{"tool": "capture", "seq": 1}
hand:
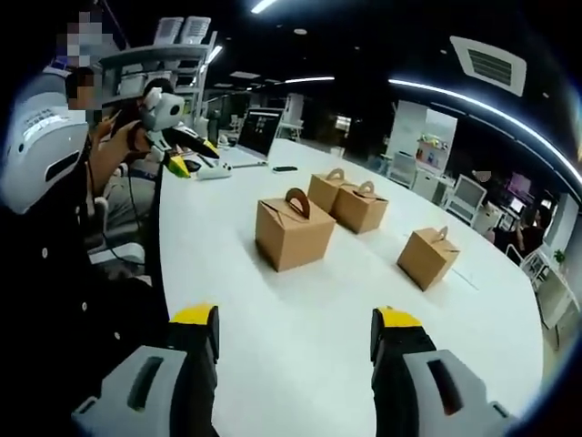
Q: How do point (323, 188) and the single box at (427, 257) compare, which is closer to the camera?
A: the single box at (427, 257)
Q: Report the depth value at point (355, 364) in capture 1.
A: 17.7 centimetres
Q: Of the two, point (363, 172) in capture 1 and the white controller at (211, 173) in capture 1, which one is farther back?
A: point (363, 172) in capture 1
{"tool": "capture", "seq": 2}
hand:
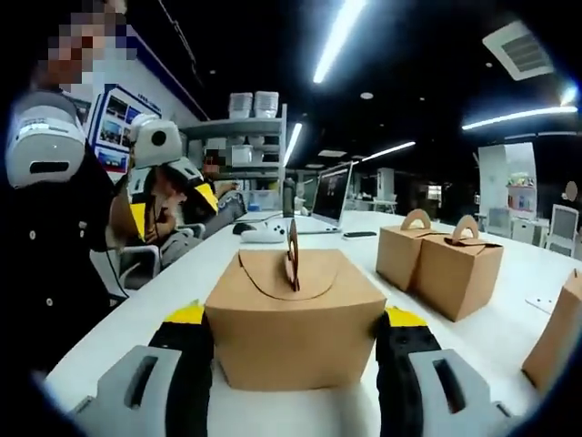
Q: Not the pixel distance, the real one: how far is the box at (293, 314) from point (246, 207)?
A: 227.8 centimetres
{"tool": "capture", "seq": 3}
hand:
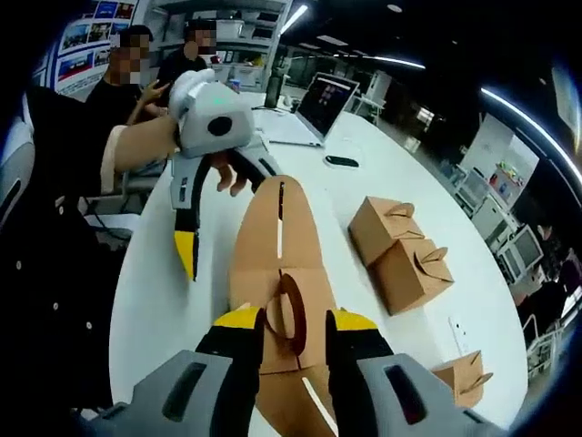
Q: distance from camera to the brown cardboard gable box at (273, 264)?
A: 17.7 centimetres
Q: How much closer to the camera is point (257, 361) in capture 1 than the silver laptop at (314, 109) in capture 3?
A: 50.7 centimetres
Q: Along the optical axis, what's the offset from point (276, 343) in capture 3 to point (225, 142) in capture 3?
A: 4.7 centimetres
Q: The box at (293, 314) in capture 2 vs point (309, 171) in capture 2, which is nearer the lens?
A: the box at (293, 314) in capture 2
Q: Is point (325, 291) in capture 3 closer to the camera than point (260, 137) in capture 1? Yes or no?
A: yes
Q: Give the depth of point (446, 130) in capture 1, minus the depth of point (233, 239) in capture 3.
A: 233.2 centimetres
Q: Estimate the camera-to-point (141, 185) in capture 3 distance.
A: 65.1 centimetres
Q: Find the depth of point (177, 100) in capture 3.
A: 13.0 centimetres
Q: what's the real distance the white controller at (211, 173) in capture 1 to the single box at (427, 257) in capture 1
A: 64.3 centimetres
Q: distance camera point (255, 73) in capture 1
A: 437.4 centimetres
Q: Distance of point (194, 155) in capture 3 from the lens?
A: 17.2 centimetres
